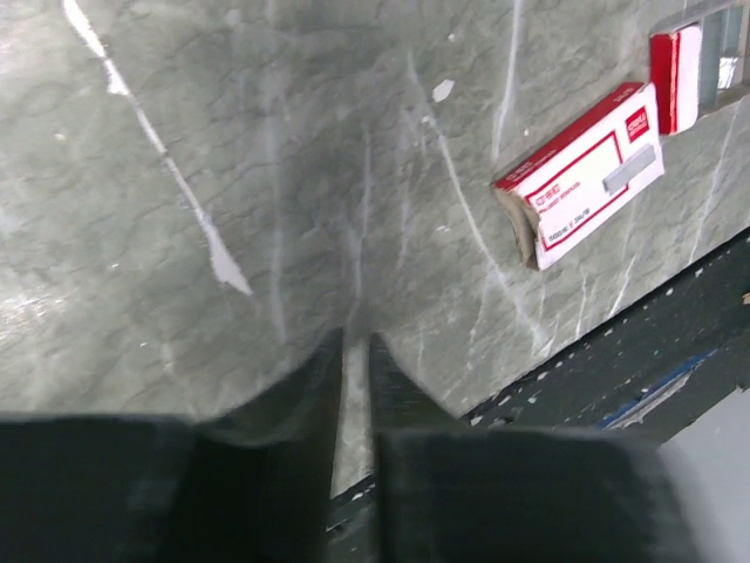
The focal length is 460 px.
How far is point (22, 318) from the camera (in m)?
0.12
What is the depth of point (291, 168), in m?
0.14
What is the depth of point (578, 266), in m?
0.20
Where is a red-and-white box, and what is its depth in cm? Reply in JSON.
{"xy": [592, 169], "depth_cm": 16.8}
